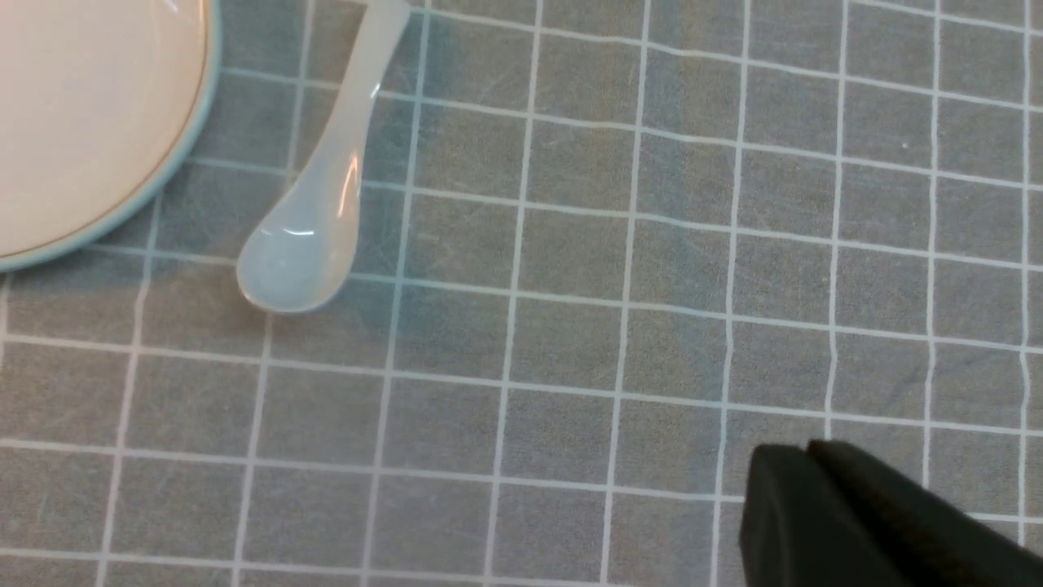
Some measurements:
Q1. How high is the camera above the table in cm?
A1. The camera is at 30.8 centimeters.

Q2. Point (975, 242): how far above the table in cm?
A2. Its height is 0.0 centimeters.

